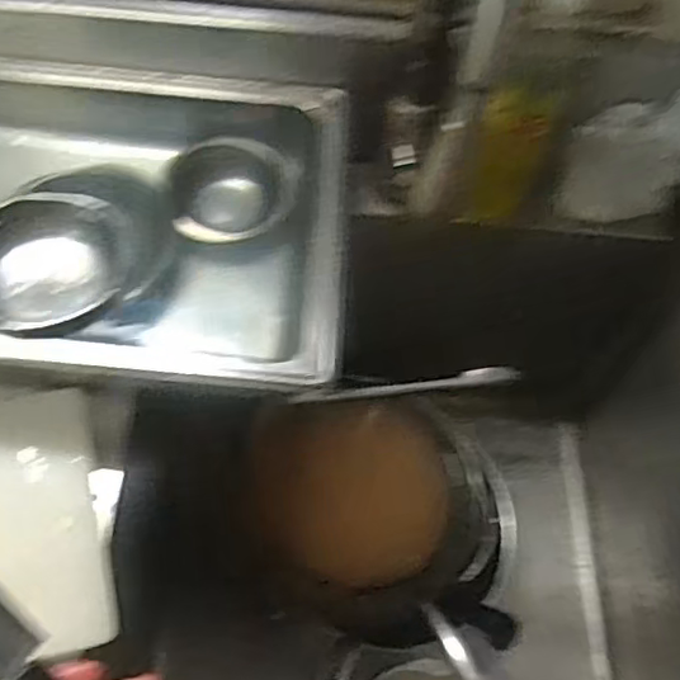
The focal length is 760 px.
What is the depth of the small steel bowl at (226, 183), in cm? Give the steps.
Opposite edges: (168, 181), (299, 181)
Physical size ≈ 13.5 cm
Size in pixels = 299 − 168 = 131 px
Distance = focal length × physical size ÷ size in pixels = 760 × 13.5 ÷ 131 = 78.3 cm
